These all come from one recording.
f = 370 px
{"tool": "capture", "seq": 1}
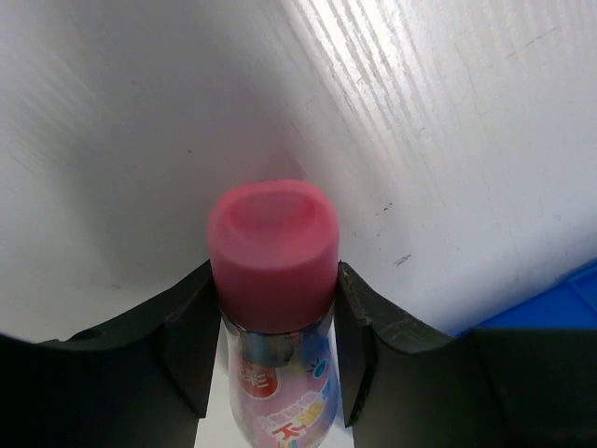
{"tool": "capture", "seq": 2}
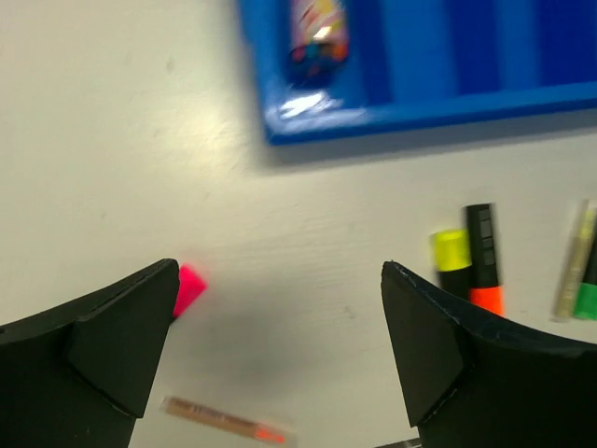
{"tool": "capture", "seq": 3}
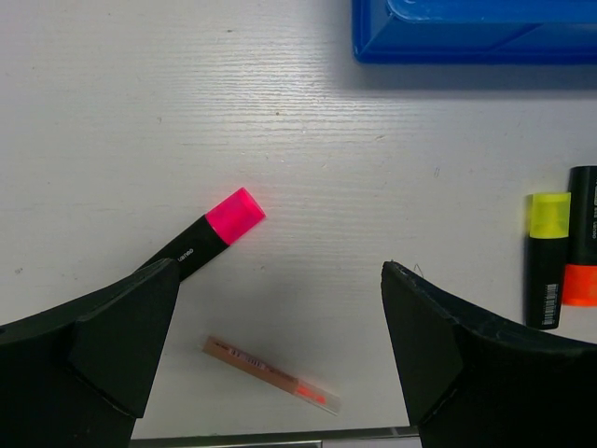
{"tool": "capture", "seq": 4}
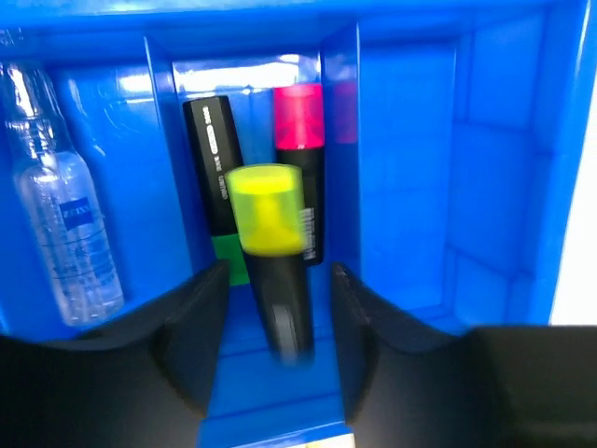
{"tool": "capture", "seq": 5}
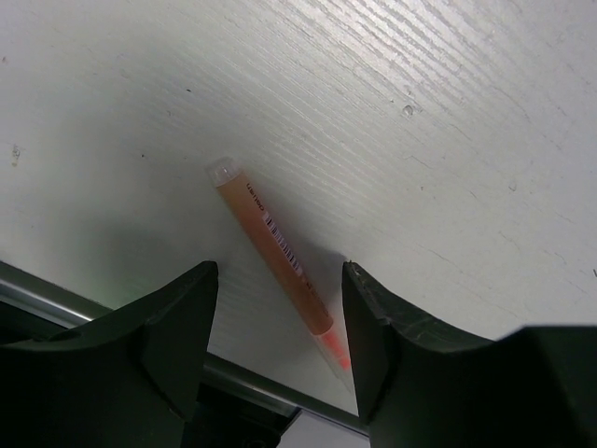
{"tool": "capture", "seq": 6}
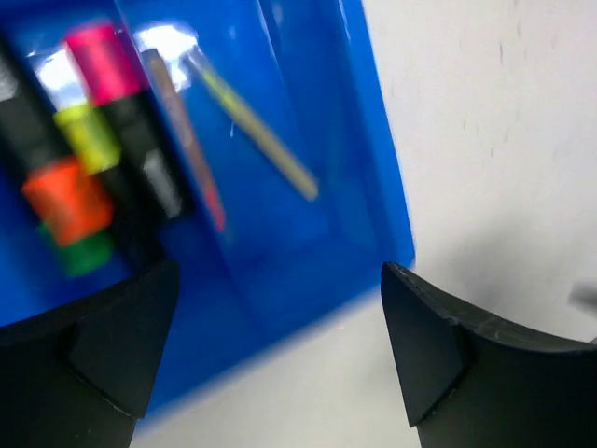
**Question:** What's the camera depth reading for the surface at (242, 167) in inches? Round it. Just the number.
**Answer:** 9

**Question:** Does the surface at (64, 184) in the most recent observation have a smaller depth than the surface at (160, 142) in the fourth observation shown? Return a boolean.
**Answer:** true

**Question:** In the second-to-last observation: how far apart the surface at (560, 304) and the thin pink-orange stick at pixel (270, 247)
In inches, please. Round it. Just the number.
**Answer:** 5

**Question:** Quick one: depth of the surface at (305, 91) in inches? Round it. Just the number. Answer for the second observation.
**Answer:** 11

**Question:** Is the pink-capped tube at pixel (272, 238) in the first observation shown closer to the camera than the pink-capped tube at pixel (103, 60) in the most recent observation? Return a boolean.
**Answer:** true

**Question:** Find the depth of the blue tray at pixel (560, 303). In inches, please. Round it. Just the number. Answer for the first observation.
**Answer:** 7

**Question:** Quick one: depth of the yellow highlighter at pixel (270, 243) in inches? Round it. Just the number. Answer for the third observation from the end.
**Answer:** 6

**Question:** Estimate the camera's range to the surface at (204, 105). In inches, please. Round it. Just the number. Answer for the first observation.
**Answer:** 5

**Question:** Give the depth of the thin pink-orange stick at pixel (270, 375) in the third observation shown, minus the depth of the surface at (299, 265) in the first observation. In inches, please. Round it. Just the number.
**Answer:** 6

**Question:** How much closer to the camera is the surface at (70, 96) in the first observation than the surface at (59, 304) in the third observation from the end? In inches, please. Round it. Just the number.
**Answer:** 3

